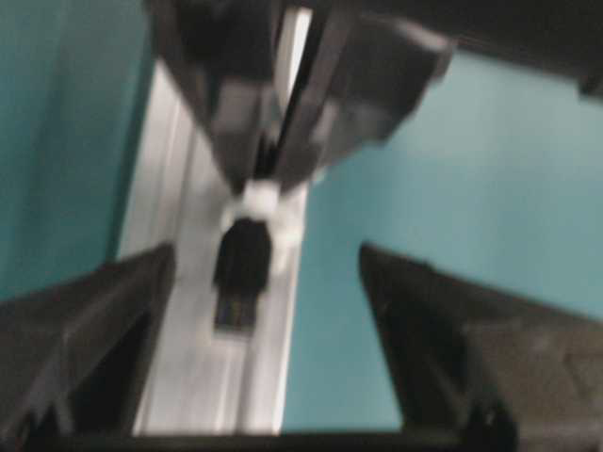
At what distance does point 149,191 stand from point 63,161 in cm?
4.4

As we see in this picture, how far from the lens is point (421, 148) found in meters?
0.23

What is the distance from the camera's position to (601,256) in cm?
23.3

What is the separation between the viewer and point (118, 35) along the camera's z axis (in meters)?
0.23

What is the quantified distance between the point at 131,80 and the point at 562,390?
0.19m

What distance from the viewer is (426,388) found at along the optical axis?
0.12 m

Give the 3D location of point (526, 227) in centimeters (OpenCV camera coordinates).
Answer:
(9.1, 0.2, 23.2)

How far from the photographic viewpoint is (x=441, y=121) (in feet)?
0.77

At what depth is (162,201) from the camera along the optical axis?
0.19 meters

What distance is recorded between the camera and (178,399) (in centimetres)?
18.0

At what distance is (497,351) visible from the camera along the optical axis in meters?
0.08

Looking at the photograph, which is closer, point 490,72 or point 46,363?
point 46,363

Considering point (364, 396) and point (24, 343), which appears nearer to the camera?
point (24, 343)

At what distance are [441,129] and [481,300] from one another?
0.15 metres

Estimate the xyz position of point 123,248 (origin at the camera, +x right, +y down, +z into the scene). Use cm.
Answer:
(-5.2, 0.8, 18.6)

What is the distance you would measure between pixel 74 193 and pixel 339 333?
0.11 metres

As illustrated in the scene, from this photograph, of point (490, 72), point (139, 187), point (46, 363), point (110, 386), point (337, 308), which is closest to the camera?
point (46, 363)

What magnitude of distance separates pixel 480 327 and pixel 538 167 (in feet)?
0.56

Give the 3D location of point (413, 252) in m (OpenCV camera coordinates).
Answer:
(0.046, 0.012, 0.224)

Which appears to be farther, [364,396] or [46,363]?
[364,396]

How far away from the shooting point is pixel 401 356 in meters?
0.14

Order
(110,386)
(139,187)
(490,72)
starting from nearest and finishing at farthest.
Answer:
(110,386) < (139,187) < (490,72)

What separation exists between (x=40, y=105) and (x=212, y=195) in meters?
0.08
